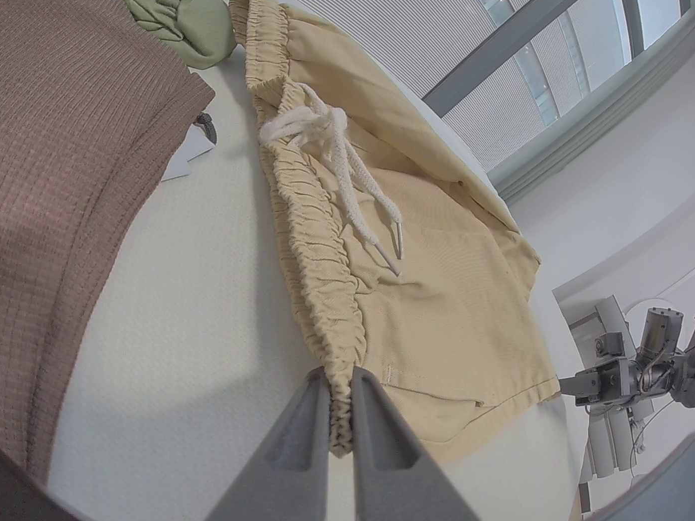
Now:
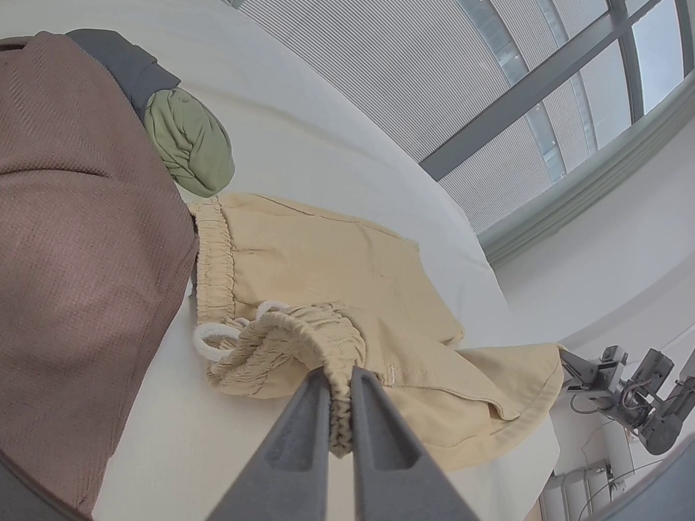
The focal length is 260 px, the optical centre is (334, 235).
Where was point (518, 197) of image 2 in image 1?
[510, 143]
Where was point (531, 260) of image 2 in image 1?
[527, 207]
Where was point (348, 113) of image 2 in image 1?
hidden
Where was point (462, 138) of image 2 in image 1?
[452, 83]
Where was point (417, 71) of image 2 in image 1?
[402, 13]
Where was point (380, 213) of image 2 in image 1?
hidden
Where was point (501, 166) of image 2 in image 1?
[493, 111]
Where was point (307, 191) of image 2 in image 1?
hidden
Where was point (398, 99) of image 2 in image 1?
[383, 43]
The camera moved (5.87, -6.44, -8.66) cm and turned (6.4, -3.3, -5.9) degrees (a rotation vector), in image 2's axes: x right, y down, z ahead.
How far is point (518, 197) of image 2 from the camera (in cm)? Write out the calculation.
In image 1: (510, 143)
Lens distortion: too large to triangulate
Depth ≈ 158.5 cm
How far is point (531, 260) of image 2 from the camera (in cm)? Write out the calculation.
In image 1: (527, 207)
Lens distortion: too large to triangulate
Depth ≈ 171.5 cm
